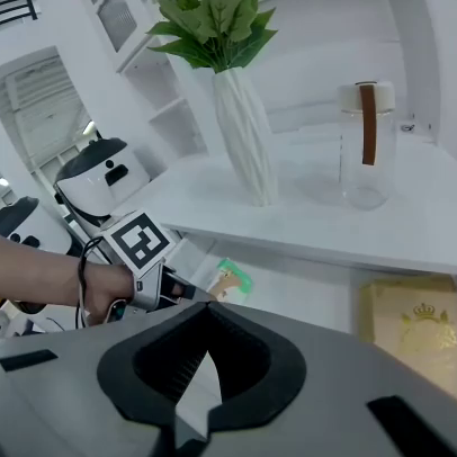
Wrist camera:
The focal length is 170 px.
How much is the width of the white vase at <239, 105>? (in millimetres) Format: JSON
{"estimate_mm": 64}
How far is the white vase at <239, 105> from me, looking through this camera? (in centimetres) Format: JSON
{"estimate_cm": 19.2}
